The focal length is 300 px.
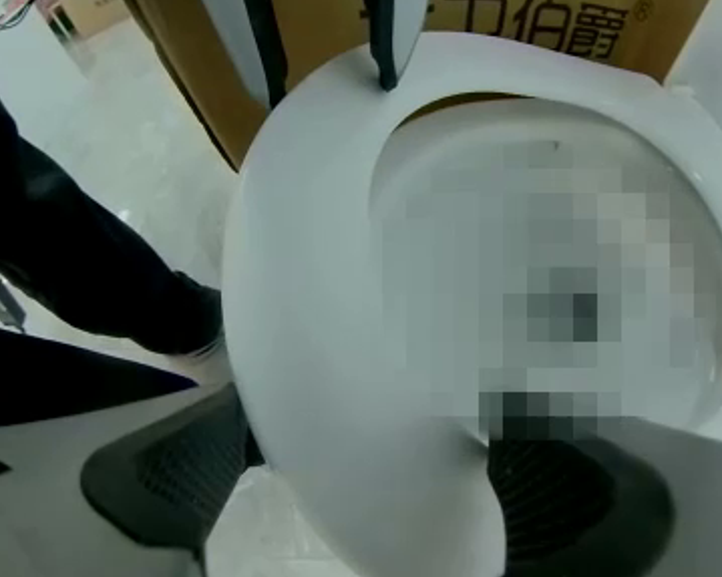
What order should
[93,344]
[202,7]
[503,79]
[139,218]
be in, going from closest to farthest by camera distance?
1. [503,79]
2. [202,7]
3. [93,344]
4. [139,218]

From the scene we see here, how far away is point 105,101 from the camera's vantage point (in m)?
0.997

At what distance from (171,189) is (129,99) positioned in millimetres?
704

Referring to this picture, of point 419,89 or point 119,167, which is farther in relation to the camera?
point 119,167

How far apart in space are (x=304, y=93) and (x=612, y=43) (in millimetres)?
438

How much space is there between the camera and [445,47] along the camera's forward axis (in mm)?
137

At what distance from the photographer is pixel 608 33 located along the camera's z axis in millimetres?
231

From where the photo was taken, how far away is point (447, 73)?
0.140 metres

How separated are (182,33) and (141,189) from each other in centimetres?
76.4

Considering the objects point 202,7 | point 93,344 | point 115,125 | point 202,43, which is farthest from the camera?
point 115,125

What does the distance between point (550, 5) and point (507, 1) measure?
56 millimetres

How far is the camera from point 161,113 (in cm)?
87.8

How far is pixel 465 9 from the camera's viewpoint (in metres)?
0.223

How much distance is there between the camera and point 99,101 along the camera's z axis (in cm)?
101.2

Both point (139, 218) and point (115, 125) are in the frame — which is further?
point (115, 125)

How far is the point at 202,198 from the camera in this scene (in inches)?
29.20

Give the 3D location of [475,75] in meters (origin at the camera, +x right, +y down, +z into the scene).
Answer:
(0.068, -0.121, 0.141)

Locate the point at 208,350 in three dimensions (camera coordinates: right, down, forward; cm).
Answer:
(-32.2, 14.0, 61.5)

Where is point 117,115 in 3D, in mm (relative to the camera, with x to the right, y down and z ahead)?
(-1041, -681, 936)

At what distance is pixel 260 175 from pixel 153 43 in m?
0.294

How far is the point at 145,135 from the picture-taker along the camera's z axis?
0.858 meters

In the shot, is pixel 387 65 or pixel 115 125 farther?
pixel 115 125

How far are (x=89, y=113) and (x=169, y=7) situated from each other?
4.856ft
